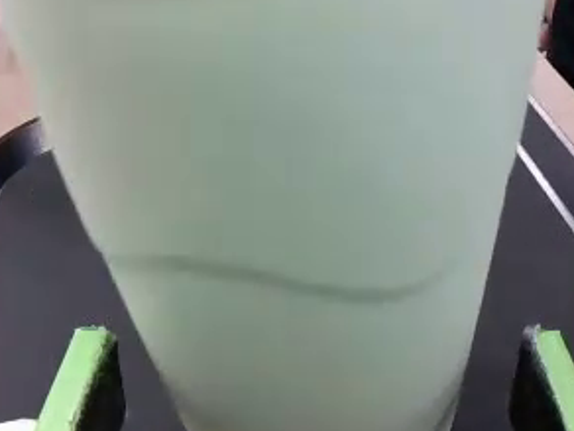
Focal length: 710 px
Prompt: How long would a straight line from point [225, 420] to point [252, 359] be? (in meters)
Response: Straight line: 0.027 m.

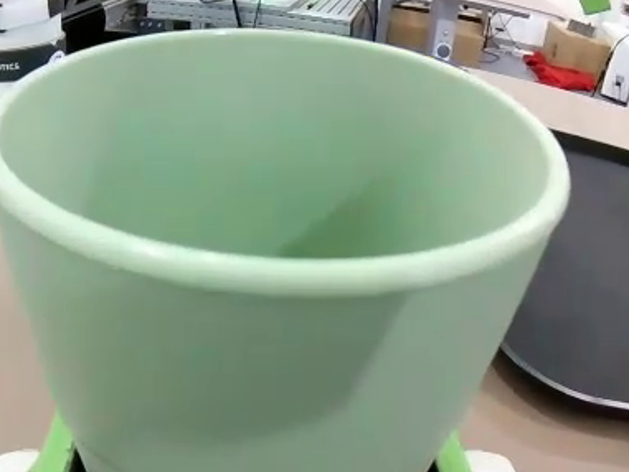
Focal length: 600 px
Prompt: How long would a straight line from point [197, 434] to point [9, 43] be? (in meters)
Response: Straight line: 0.623 m.

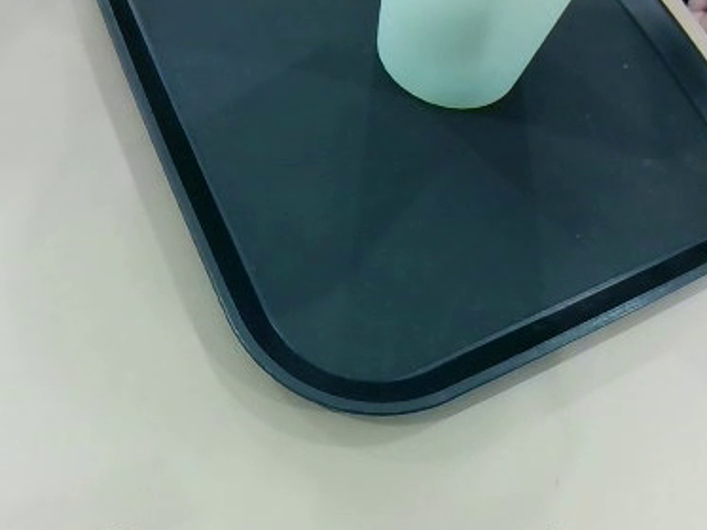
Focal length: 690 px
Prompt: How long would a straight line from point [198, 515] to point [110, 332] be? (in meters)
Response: Straight line: 0.078 m.

